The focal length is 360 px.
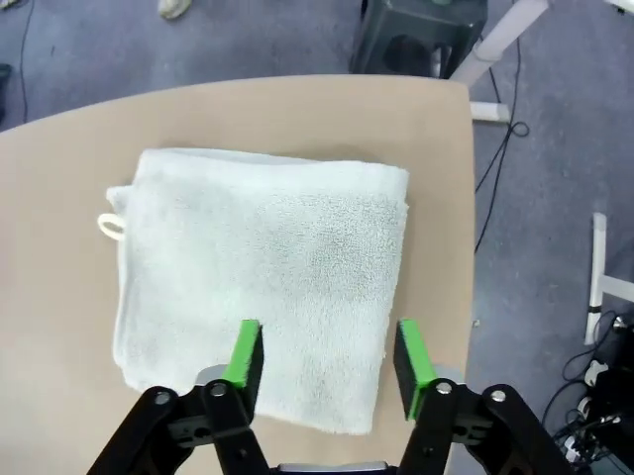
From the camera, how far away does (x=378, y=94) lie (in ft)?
0.720

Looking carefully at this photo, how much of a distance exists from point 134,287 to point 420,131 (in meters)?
0.210

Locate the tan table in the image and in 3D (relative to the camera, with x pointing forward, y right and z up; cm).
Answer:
(59,178), at (23.6, -21.1, 5.5)

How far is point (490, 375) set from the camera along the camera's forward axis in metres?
1.129

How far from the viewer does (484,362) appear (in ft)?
3.699

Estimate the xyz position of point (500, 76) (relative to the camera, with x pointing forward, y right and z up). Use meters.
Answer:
(1.043, 0.636, 0.590)

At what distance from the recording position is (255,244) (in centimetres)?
20.3

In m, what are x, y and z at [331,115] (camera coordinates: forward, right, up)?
(0.222, 0.008, 0.085)

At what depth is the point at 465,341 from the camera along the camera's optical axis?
0.229 metres

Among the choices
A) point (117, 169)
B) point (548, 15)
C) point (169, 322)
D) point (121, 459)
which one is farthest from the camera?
point (548, 15)

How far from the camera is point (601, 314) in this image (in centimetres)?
108.3

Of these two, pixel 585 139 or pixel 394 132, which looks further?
pixel 585 139

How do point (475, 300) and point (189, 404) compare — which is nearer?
point (189, 404)

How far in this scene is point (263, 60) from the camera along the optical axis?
108.5 centimetres

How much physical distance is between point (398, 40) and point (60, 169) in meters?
0.845

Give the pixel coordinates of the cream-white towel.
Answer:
(263, 283)

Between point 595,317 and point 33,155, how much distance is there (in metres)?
1.577

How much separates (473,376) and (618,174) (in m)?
0.985

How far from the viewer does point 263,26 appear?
107.5 cm
